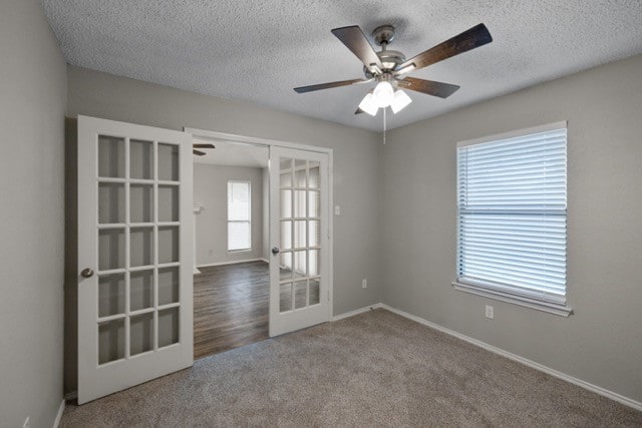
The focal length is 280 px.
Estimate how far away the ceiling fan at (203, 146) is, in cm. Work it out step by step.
Edges: (192, 148), (215, 148)
Real size ≈ 34.6 cm
Size in pixels = 215 - 192 = 23 px
Distance from the camera = focal length · real size / size in pixels = 280 · 34.6 / 23 = 421.2 cm
